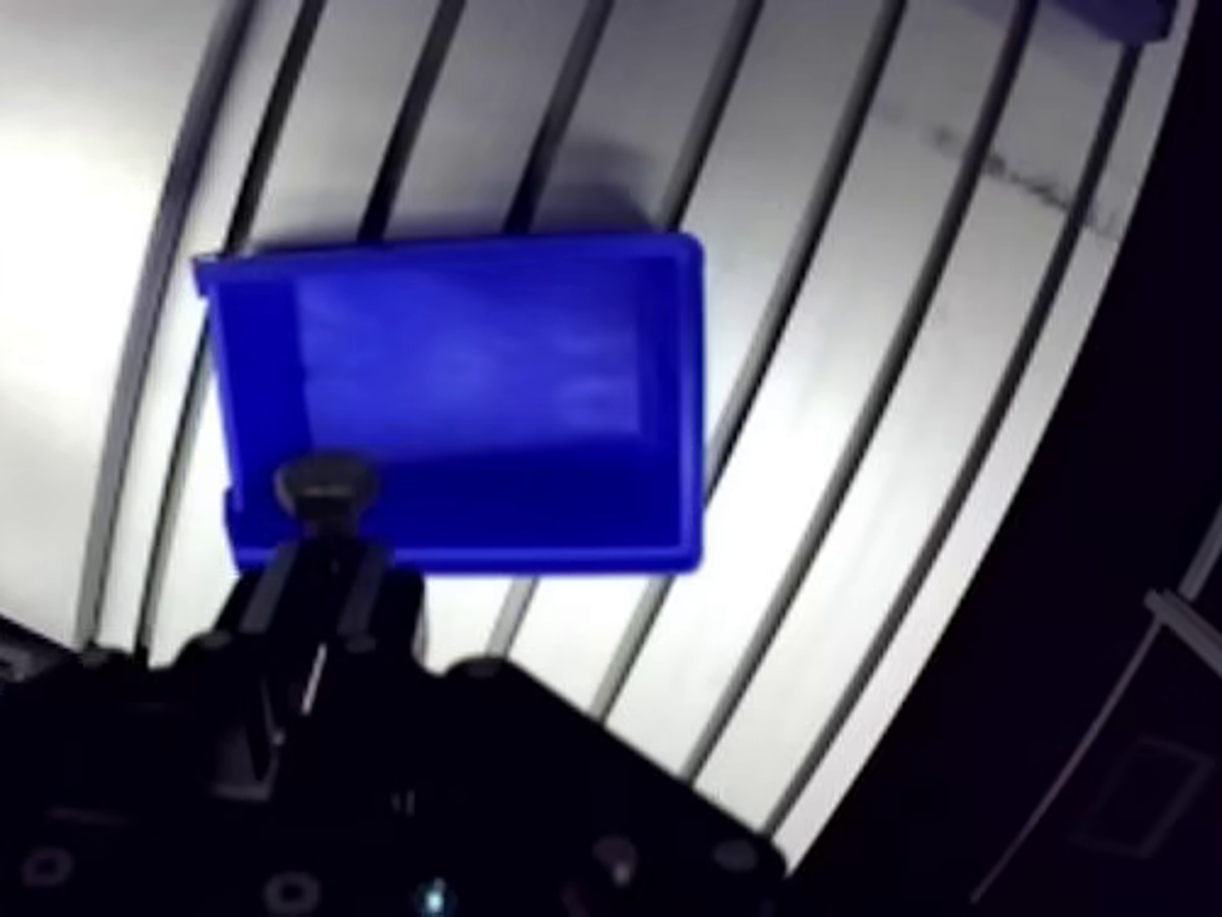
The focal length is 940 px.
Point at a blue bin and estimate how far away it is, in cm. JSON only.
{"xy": [486, 362], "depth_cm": 34.4}
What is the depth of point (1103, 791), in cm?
146.5
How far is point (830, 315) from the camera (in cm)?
32.7
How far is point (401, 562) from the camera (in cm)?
29.4
